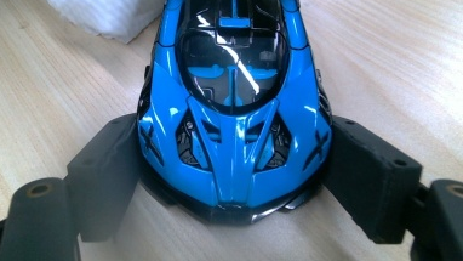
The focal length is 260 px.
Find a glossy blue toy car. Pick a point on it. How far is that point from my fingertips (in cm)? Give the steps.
Where the fingertips would meet: at (226, 130), depth ≈ 11.2 cm
Glossy blue toy car: at (233, 112), depth ≈ 7.8 cm
Ahead = object depth − fingertip depth = 7.8 − 11.2 = -3.4 cm
Right of the fingertips ≈ -0.1 cm
Down from the fingertips ≈ -0.7 cm
Total distance = √(ahead² + right² + down²) = √((-3.4)² + (-0.1)² + (-0.7)²) = 3.5 cm
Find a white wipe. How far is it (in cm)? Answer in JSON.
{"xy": [110, 0], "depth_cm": 11.9}
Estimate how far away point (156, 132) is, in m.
0.077
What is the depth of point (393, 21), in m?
0.146
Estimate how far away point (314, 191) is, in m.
0.082
